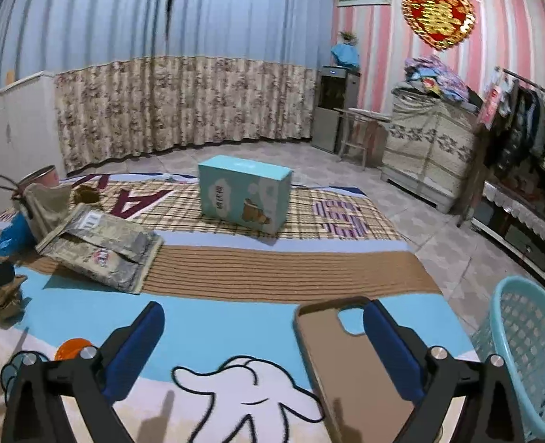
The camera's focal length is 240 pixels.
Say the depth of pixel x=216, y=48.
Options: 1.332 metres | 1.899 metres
1.899 metres
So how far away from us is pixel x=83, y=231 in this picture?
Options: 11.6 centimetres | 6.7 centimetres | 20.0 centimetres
20.0 centimetres
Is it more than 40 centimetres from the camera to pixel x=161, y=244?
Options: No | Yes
No
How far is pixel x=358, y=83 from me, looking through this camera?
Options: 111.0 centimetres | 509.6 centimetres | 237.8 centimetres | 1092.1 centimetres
237.8 centimetres
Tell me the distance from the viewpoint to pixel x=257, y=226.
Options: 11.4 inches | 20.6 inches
11.4 inches
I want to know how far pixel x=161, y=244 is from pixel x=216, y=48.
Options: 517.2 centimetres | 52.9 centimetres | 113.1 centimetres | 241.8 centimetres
241.8 centimetres
